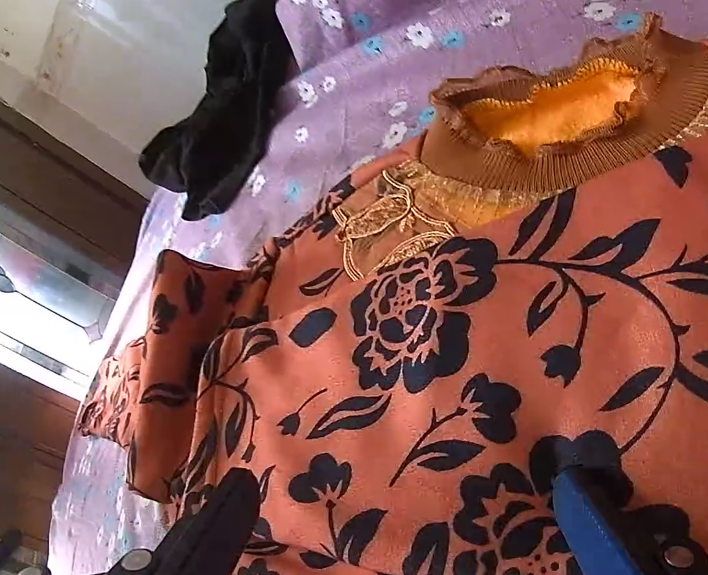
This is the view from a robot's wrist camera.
1. I need to know: is the point at 540,453 over 6.3 inches from the camera?
No
2. Does the point at 651,62 lie farther from the camera than the point at 577,384?
Yes
3. What's the depth of the point at 223,434 in this frame in inches? Number only.
8.3
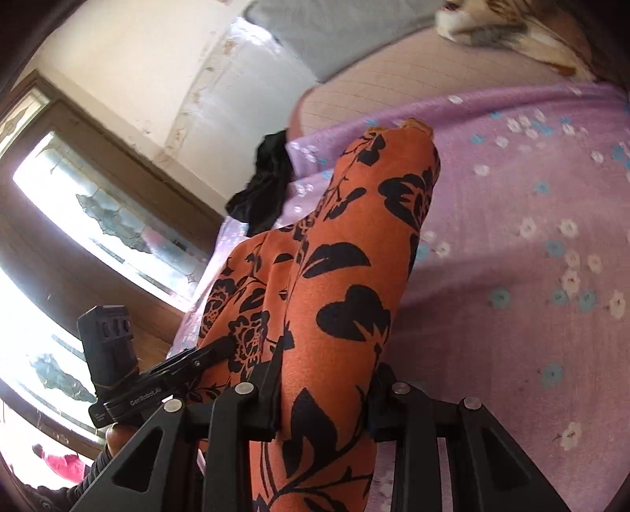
4. I need to know: is the point at 451,329 over 18 inches from the camera?
No
5. Does the point at 254,231 lie farther from the camera than the point at 388,314?
Yes
6. What's the depth of the point at 133,238 in this frame in inches? Number only.
37.2
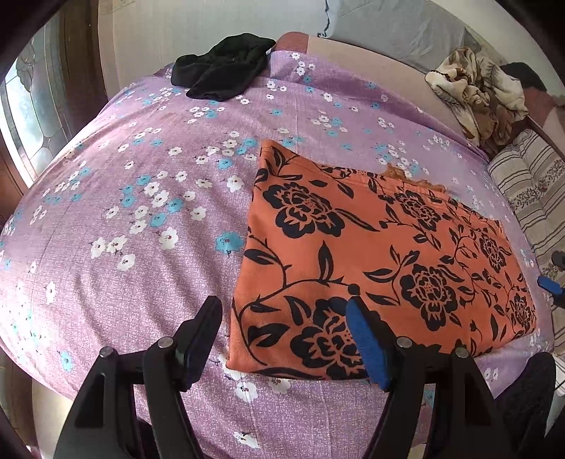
7. I need to know: is the point at 397,75 over 8.9 inches from the camera?
Yes
8. Does the point at 188,293 lie farther from the camera than the point at 351,189?
No
9. What's the depth of the point at 341,381 in this frame in inches? Number only.
5.5
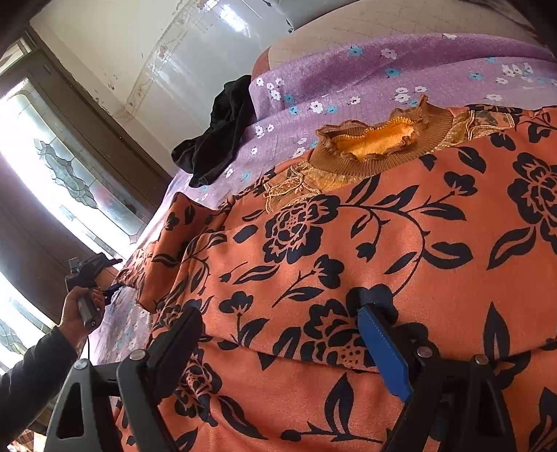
10. I need to know: is the point at 225,216 over 7 inches from the camera?
Yes
11. Does the point at 395,246 lie farther from the camera than the point at 133,277?
No
12. What's the depth of the point at 402,188 in this frame in inches? Number only.
5.3
